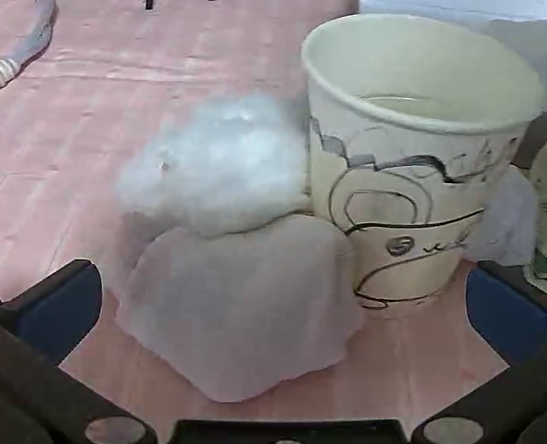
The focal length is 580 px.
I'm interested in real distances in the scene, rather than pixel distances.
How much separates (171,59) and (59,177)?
4.97 inches

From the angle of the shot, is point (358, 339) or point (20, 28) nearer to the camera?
point (358, 339)

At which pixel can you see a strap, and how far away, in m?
(14, 64), 0.317 m

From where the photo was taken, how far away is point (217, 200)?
0.18 meters

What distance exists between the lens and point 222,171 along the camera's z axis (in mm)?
184

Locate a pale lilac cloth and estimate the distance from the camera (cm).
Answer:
(242,307), 16.3 cm

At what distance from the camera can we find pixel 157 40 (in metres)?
0.36

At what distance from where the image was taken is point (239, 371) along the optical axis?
0.542 feet

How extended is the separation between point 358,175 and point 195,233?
5.4 cm

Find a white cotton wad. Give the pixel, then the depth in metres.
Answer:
(215, 164), 0.184 metres

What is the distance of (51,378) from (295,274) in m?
0.10

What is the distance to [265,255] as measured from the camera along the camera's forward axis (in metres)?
0.17

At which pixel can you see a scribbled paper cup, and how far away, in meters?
(412, 157), 0.150 meters

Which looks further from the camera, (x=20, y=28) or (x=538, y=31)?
(x=20, y=28)

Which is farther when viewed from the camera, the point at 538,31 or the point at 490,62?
the point at 538,31

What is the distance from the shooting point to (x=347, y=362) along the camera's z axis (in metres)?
0.19

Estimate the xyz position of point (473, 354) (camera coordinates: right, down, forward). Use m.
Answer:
(0.069, 0.049, 0.192)

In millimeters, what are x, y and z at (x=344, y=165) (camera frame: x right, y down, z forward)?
(20, -16, 165)

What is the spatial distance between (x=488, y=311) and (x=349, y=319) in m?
0.07

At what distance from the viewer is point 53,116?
0.29m

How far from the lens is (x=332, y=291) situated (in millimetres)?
167
